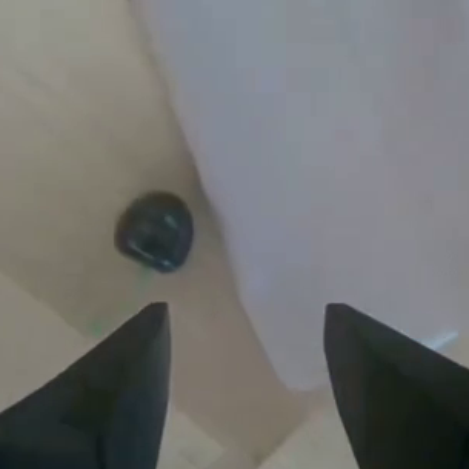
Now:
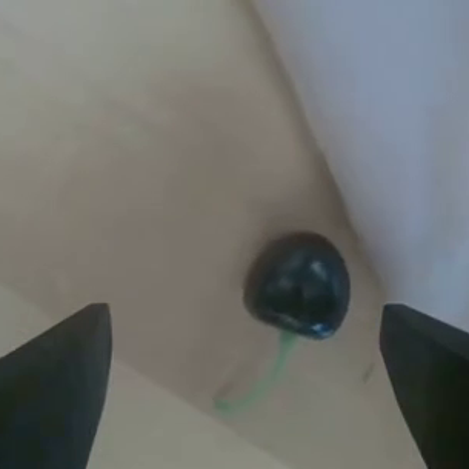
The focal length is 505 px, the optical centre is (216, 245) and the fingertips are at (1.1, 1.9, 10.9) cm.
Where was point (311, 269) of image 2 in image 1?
[165, 221]
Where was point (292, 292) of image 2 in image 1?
[150, 237]
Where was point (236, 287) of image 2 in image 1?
[110, 227]
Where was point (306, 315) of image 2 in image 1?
[159, 254]
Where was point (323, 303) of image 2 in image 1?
[172, 246]
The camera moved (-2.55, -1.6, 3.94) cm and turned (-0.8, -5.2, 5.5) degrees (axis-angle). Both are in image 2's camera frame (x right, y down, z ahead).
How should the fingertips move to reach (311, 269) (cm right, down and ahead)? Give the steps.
In image 1: (165, 221)
Lens distortion: small
Corrected for the turn = (165, 221) rotated by (0.8, 5.2, -5.5) degrees = (209, 217)
Parallax in x = 209 - 311 = -102 px
Pixels from centre = 209 - 216 = -7 px
Depth = (focal length × move right - pixels from centre × move ahead) / parallax = (505 × (-2.55) - (-7) × 3.94) / (-102) = (-1287.75 - (-27.58)) / (-102) = -1260.17 / (-102) = 12.4 cm
Right of the camera = (x - centre x) × depth / focal length = (311 - 216) × 12.4 / 505 = 2.3 cm
Down from the camera = (y - centre y) × depth / focal length = (269 - 245) × 12.4 / 505 = 0.6 cm
From the fingertips = (right, down, depth) - fingertips = (2.3, 0.6, 12.4) - (1.1, 1.9, 10.9) = (1.2, -1.3, 1.5) cm
If I closed now, would that point be between the fingertips? no
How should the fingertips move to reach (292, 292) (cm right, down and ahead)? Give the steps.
In image 1: (150, 237)
Lens distortion: small
Corrected for the turn = (150, 237) rotated by (0.8, 5.2, -5.5) degrees = (195, 234)
Parallax in x = 195 - 292 = -97 px
Pixels from centre = 195 - 216 = -21 px
Depth = (focal length × move right - pixels from centre × move ahead) / parallax = (505 × (-2.55) - (-21) × 3.94) / (-97) = (-1287.75 - (-82.74)) / (-97) = -1205.01 / (-97) = 12.4 cm
Right of the camera = (x - centre x) × depth / focal length = (292 - 216) × 12.4 / 505 = 1.9 cm
Down from the camera = (y - centre y) × depth / focal length = (292 - 245) × 12.4 / 505 = 1.2 cm
From the fingertips = (right, down, depth) - fingertips = (1.9, 1.2, 12.4) - (1.1, 1.9, 10.9) = (0.8, -0.7, 1.5) cm
If I closed now, would that point be between the fingertips? no
